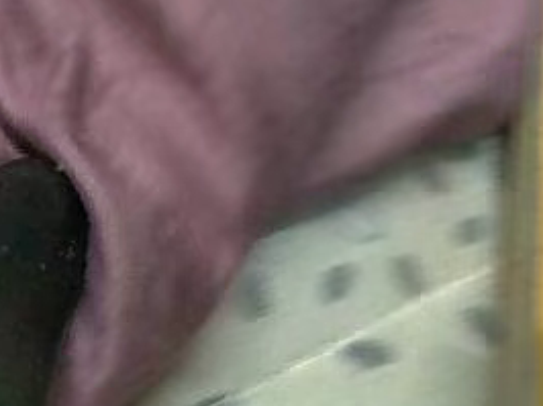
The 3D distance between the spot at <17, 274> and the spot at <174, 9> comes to 4 cm.
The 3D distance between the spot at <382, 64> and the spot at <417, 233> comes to 3 cm.
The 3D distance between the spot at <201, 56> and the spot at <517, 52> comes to 7 cm.
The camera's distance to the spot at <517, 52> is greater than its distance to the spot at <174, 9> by 5 cm.
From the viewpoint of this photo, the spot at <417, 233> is 14 cm away.
